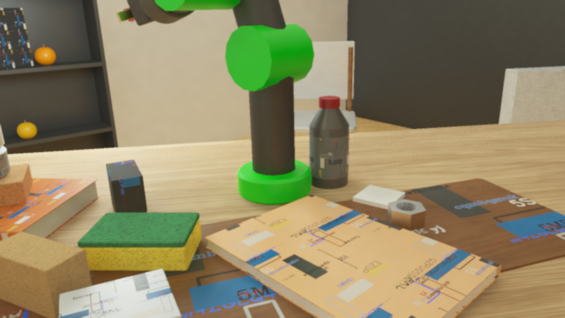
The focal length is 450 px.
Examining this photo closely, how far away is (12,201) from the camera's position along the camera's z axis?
1.774ft

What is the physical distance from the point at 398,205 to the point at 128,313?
32.4 cm

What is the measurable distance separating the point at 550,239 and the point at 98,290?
17.82 inches

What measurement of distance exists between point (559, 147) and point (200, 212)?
646 millimetres

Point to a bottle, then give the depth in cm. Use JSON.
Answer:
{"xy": [329, 145], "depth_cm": 61.6}

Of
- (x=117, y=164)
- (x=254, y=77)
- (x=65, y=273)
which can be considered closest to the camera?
(x=65, y=273)

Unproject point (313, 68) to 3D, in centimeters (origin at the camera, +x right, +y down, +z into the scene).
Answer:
(17.7, -51.4, 253.3)

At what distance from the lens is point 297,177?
58.9cm

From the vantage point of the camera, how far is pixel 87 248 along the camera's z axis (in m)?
0.433

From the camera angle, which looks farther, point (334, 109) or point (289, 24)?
point (334, 109)

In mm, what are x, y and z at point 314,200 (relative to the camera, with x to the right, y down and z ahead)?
(40, 53, 560)

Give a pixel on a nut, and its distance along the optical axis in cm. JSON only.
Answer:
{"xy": [407, 217], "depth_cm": 50.1}

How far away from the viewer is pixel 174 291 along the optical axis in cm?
40.5

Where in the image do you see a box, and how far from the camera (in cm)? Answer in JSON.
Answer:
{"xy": [126, 187], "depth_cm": 53.1}

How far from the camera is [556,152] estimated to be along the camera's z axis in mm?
770

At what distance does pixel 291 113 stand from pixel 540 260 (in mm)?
324

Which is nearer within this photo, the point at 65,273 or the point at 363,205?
the point at 65,273

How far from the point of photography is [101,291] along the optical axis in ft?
1.196

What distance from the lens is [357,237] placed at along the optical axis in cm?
46.7

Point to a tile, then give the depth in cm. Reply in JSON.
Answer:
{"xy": [378, 196], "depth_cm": 58.6}

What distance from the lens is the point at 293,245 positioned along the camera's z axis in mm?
454
